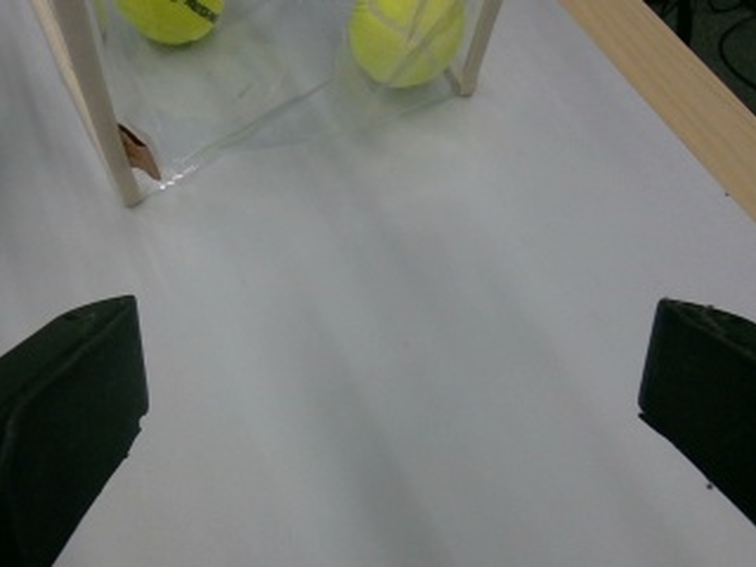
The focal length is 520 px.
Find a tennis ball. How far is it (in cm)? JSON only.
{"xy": [407, 31], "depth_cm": 27.7}
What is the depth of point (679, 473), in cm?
25.0
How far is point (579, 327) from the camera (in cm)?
27.8
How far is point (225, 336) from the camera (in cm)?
25.9
